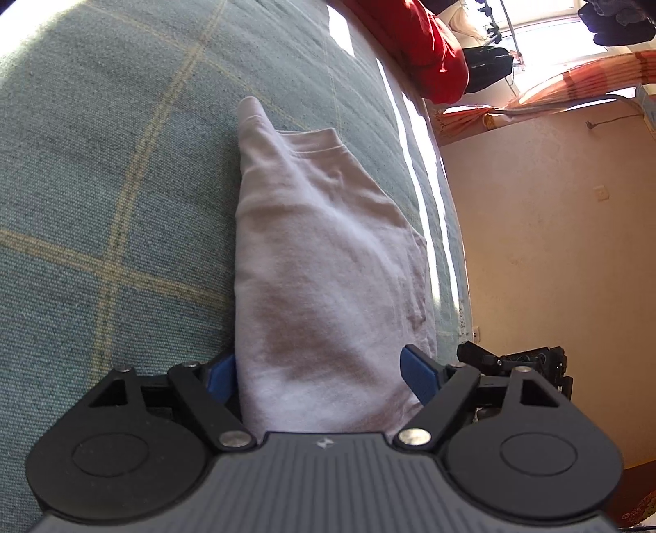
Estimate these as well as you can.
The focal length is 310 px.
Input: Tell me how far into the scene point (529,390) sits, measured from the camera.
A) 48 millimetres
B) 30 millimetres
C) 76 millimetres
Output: C
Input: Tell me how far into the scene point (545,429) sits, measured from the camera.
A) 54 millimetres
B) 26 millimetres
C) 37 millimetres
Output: A
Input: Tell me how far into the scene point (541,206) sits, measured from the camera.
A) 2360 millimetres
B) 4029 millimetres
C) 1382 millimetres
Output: C
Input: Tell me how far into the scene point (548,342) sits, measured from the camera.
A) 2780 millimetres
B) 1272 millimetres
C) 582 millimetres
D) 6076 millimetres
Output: B
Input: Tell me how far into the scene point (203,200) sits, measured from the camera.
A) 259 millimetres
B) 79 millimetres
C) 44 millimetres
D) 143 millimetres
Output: D
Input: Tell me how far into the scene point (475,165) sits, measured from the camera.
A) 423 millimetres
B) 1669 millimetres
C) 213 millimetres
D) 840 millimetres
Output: B
